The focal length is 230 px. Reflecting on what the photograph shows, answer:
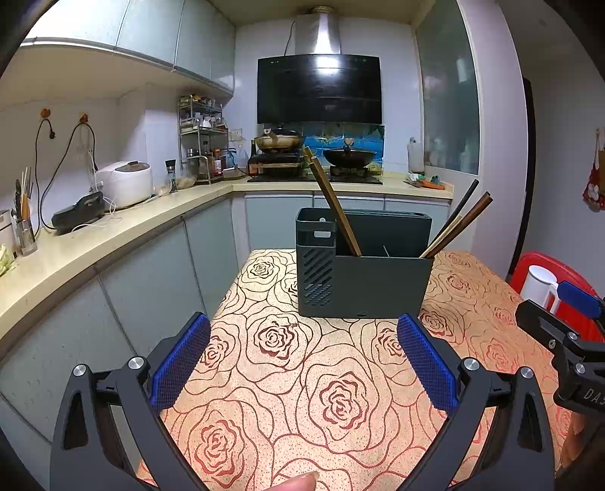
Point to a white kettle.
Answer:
[539, 289]

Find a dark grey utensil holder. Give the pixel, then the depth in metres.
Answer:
(363, 280), 0.335 metres

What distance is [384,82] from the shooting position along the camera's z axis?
1.289 m

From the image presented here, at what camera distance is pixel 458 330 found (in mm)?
311

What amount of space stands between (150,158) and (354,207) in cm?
111.9

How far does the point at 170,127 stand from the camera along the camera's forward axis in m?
1.081

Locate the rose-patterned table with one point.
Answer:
(287, 378)

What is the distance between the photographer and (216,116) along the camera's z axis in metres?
1.428

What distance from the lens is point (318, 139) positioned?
1.539 meters

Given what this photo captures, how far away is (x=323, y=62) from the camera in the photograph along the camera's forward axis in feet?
3.914

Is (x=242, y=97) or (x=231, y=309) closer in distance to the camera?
(x=231, y=309)

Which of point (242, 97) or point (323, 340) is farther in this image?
point (242, 97)

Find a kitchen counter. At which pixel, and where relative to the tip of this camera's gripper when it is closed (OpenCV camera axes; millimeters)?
(114, 234), offset (-506, -78, 345)

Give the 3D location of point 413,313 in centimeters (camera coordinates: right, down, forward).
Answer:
(18.9, 10.6, 35.4)

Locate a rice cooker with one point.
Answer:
(125, 183)

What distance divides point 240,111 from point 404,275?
1.733 m

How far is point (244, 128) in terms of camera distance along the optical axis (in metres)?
1.560

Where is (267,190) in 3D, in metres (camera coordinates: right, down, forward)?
(-0.178, -0.316, 1.183)

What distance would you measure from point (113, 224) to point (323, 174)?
722 mm

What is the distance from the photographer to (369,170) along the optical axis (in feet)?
5.171

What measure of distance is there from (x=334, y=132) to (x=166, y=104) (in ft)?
3.762

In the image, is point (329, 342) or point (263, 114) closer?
point (329, 342)
